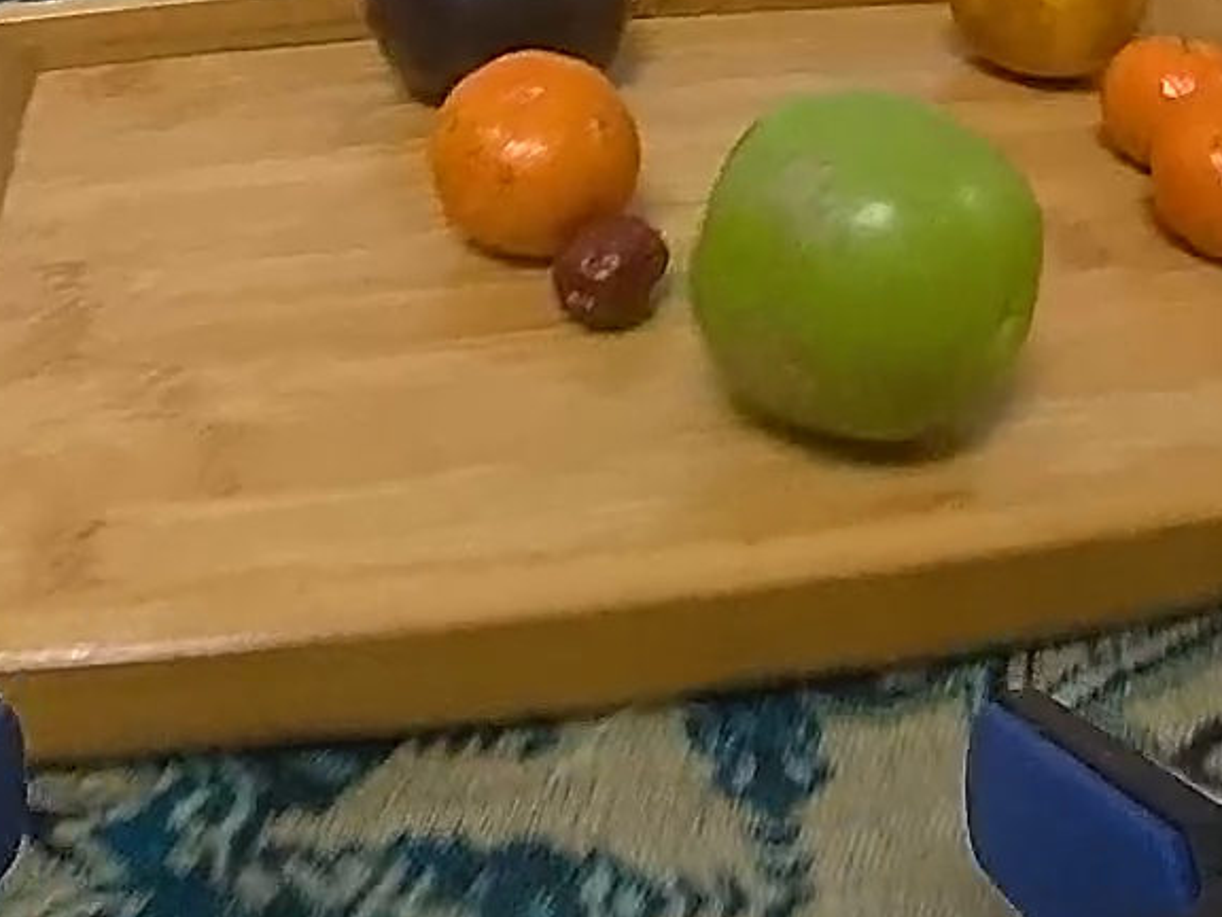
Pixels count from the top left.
Suppose the image is cut down the middle and the two halves trade places. Would the green apple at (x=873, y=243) then sit in the left-hand half?
yes
Which way, right or left, is the wrong direction to pan the camera to centre the green apple?
left
